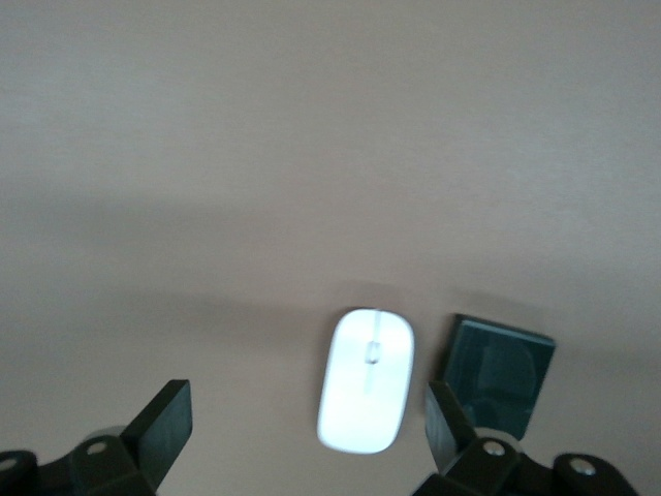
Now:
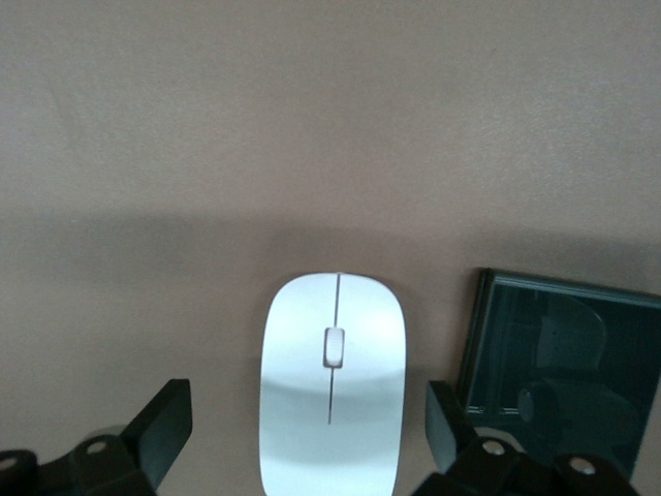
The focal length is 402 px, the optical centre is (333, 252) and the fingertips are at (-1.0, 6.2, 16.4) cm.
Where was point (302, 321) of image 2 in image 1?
[356, 336]
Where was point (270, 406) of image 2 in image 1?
[331, 382]
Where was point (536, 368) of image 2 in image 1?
[478, 389]
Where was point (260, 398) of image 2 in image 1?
[327, 377]
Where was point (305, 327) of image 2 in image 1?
[357, 339]
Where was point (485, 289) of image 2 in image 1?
[456, 328]
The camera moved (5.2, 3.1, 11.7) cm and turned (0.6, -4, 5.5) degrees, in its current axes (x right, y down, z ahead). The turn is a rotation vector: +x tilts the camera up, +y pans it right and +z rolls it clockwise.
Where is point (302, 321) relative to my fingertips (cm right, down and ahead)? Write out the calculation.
Match in image 1: (356, 336)
Lens distortion: small
Without the rotation = (356, 336) rotated by (-0.6, 4, -5.5) degrees = (393, 337)
Disparity in x = 393 - 302 = 91 px
Pixels from centre = 393 - 333 = 60 px
Depth = (focal length · move right - pixels from centre · move ahead) / disparity = (402 · 5.2 - 60 · 11.7) / 91 = (2090.4 - 702) / 91 = 1388.4 / 91 = 15.3 cm
Right of the camera = (x - centre x) · depth / focal length = (302 - 333) · 15.3 / 402 = -1.2 cm
Down from the camera = (y - centre y) · depth / focal length = (321 - 252) · 15.3 / 402 = 2.6 cm
Offset = (right, down, depth) - fingertips = (-1.2, 2.6, 15.3) - (-1.0, 6.2, 16.4) = (-0.2, -3.6, -1.1) cm
Between the fingers? no
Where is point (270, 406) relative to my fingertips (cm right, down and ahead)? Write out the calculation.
Match in image 1: (331, 382)
Lens distortion: small
Without the rotation = (331, 382) rotated by (-0.6, 4, -5.5) degrees = (372, 385)
Disparity in x = 372 - 270 = 102 px
Pixels from centre = 372 - 333 = 39 px
Depth = (focal length · move right - pixels from centre · move ahead) / disparity = (402 · 5.2 - 39 · 11.7) / 102 = (2090.4 - 456.3) / 102 = 1634.1 / 102 = 16.0 cm
Right of the camera = (x - centre x) · depth / focal length = (270 - 333) · 16.0 / 402 = -2.5 cm
Down from the camera = (y - centre y) · depth / focal length = (406 - 252) · 16.0 / 402 = 6.1 cm
Offset = (right, down, depth) - fingertips = (-2.5, 6.1, 16.0) - (-1.0, 6.2, 16.4) = (-1.5, -0.1, -0.4) cm
Between the fingers? yes
